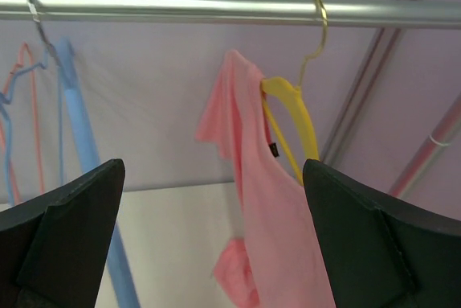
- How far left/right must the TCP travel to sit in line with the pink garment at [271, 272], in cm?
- 6.9 centimeters right.
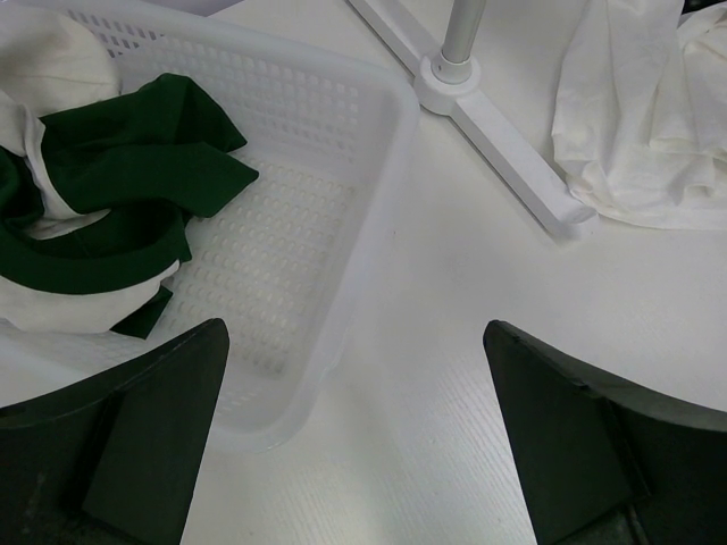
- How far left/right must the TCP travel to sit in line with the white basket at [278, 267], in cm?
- 7.2 centimeters left.
